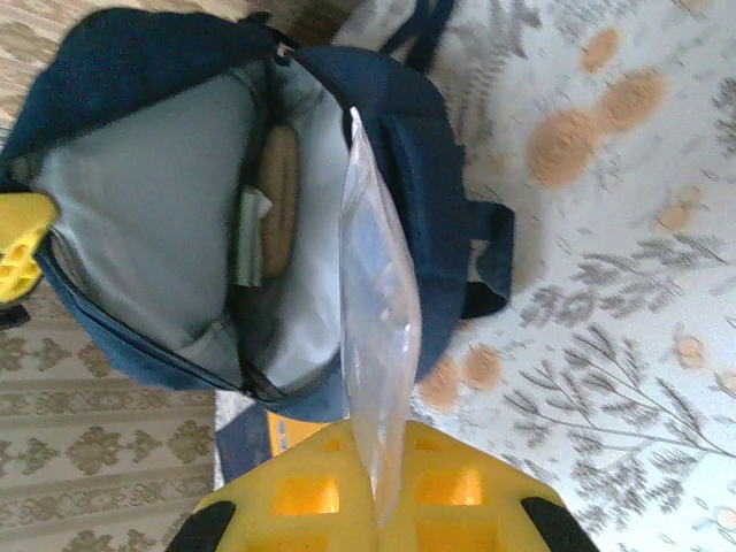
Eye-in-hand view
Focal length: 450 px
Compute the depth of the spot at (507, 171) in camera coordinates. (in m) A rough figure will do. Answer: Looks like 0.29 meters.
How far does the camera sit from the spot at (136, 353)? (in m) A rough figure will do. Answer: Roughly 0.29 meters from the viewpoint.
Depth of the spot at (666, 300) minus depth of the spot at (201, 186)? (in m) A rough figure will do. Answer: Close to -0.15 meters.
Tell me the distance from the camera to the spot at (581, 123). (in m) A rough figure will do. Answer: I'd say 0.25 meters.
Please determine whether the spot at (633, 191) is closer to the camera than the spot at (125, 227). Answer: yes
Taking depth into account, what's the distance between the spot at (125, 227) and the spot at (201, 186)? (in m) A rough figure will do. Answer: ~0.08 meters
